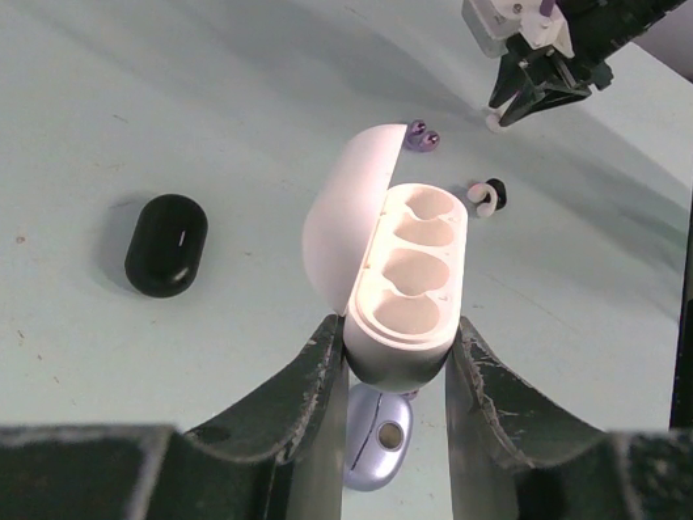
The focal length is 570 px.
Q1. does the black case at pixel (165, 244) sit further than 6 inches away from the lens
True or false?
A1. true

Q2. does the spot at pixel (295, 504) sit further than 6 inches away from the lens
True or false?
A2. false

Q3. does the white case at pixel (406, 270) sit further than 2.4 inches away from the lens
True or false?
A3. true

Q4. does the spot at pixel (376, 435) sit further than 30 inches away from the lens
True or false?
A4. false

Q5. does the spot at pixel (351, 410) sit further than 7 inches away from the lens
True or false?
A5. true

Q6. does the spot at pixel (609, 322) sit further than 40 inches away from the lens
True or false?
A6. false

Q7. How far does the camera sit from the spot at pixel (434, 216)? Report lengths in inches.
A7. 5.7

Q8. What's the camera depth reading for the spot at pixel (516, 425)? Report lengths in inches.
A8. 3.1

